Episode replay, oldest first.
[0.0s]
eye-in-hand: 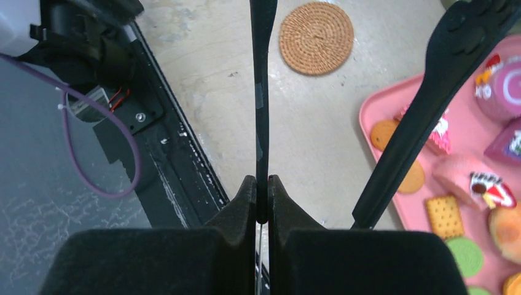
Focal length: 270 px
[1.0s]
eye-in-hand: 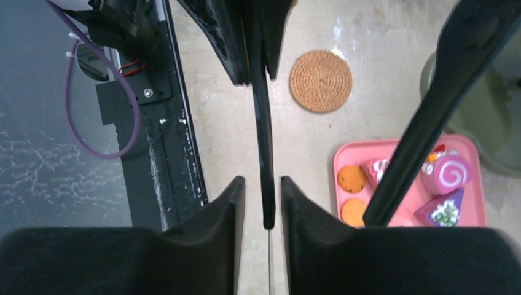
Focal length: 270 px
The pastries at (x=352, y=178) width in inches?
1.7 in
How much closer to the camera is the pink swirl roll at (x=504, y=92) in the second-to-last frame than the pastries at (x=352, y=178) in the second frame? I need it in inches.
4.8 in
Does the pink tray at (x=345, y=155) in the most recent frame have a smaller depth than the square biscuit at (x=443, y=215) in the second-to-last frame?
no
